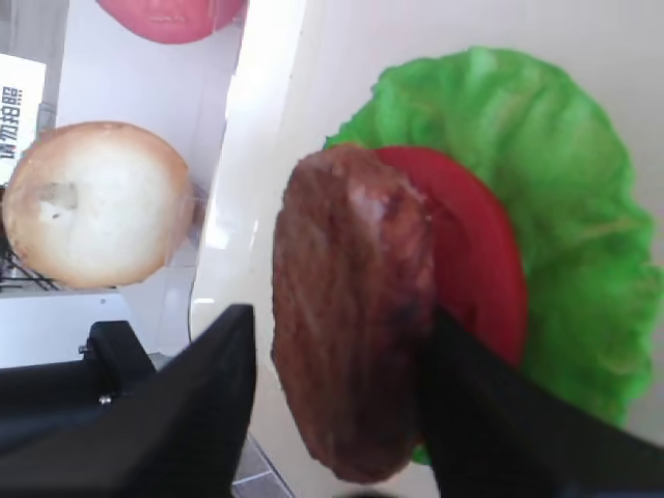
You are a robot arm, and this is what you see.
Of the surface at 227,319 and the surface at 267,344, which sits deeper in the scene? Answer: surface at 267,344
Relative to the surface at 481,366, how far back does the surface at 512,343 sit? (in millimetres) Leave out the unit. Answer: 30
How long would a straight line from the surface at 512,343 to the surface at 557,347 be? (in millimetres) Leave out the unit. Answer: 10
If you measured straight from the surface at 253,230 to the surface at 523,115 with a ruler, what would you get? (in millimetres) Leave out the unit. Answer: 164
